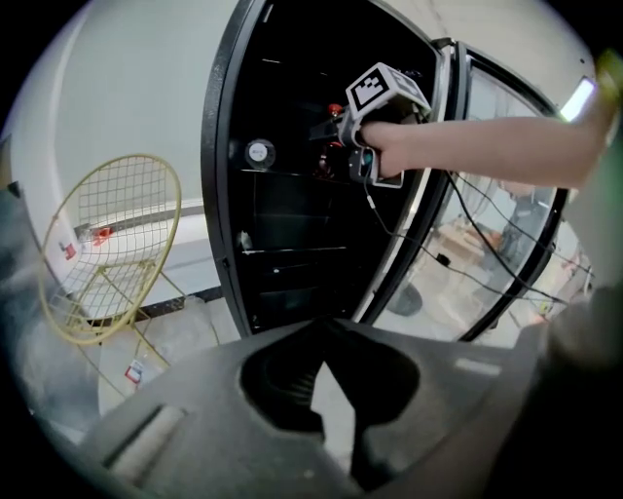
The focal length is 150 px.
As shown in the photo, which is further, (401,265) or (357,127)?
(401,265)

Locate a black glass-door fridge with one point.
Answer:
[293,195]

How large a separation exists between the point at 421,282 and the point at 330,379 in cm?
107.2

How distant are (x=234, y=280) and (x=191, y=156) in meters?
0.676

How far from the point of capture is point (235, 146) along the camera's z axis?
0.535 ft

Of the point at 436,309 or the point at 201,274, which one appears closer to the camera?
the point at 201,274

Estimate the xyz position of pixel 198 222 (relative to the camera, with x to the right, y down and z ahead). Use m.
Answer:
(-0.575, -0.115, 0.594)

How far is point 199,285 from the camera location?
1.972 feet

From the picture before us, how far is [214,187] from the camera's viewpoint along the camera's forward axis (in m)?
0.153

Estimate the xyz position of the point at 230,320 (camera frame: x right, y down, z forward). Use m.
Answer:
(-0.436, 0.370, 0.631)

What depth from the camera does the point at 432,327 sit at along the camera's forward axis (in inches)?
30.17

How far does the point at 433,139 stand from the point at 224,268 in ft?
1.082

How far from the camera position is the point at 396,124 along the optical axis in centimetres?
13.8

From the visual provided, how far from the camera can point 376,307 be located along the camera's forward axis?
381 millimetres

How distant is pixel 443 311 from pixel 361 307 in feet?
3.168

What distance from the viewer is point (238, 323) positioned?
0.295 meters

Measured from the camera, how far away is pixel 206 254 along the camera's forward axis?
1.820ft

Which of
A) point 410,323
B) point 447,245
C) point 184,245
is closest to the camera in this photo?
point 184,245
